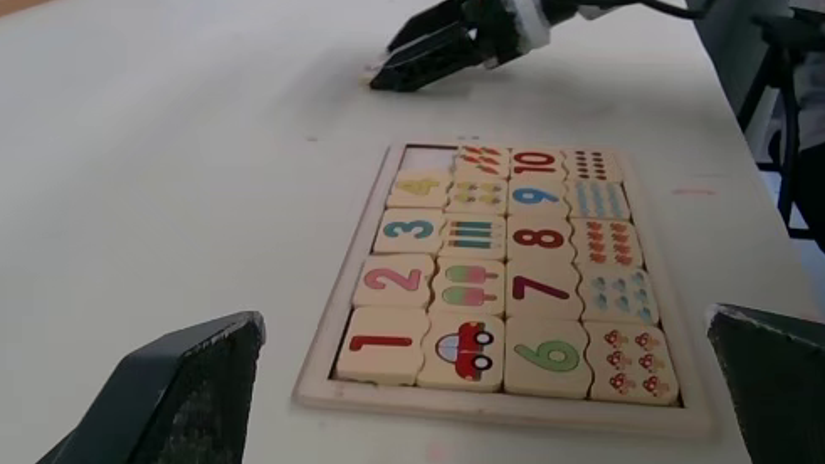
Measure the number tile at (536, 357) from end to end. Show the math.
Actual size ≈ 2.6 cm
Edges: (506, 356), (584, 359)
Size in the image = √((584 - 506)² + (359 - 356)²) = 78 px
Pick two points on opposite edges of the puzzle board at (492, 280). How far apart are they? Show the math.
Actual size ≈ 13.1 cm
Edges: (341, 268), (674, 295)
Size in the image = √((674 - 341)² + (295 - 268)²) = 334 px
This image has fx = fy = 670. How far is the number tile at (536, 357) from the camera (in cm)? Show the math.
Depth = focal length · actual size / size in the image = 670 · 2.6 / 78 = 22.3 cm
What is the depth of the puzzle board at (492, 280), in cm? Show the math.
Depth = focal length · actual size / size in the image = 670 · 13.1 / 334 = 26.3 cm
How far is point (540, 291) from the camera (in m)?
0.253
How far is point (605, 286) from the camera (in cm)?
25.6
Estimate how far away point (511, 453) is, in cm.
19.6
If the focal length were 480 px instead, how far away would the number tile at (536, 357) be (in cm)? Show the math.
Depth = focal length · actual size / size in the image = 480 · 2.6 / 78 = 16.0 cm
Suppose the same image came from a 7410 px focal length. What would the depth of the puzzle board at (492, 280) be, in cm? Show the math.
Depth = focal length · actual size / size in the image = 7410 · 13.1 / 334 = 290.6 cm
